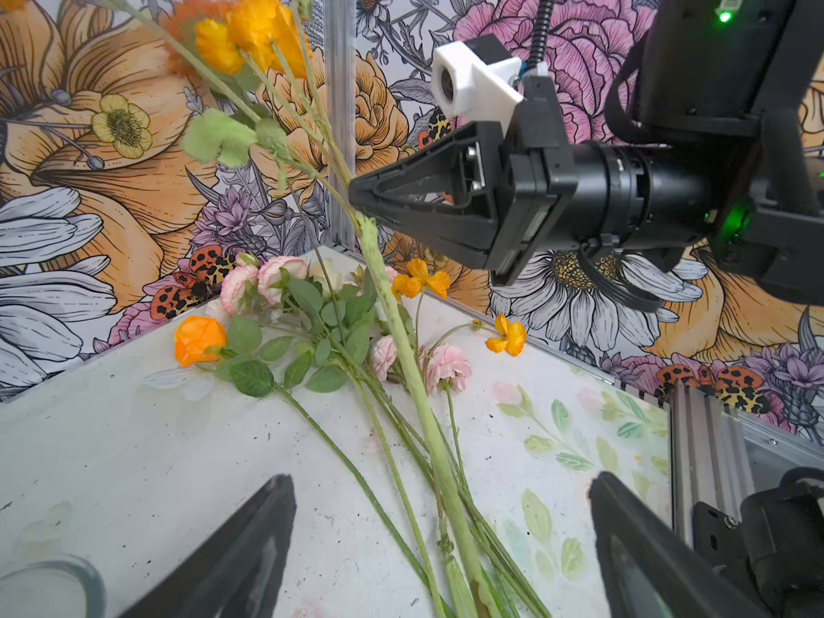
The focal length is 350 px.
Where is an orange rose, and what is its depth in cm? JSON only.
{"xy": [200, 333], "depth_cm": 45.1}
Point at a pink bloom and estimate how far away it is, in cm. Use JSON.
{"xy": [293, 264], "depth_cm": 49.7}
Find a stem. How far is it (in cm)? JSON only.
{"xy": [420, 542], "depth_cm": 34.4}
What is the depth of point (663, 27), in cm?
16.8
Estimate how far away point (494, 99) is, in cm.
20.8
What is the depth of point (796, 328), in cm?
47.7
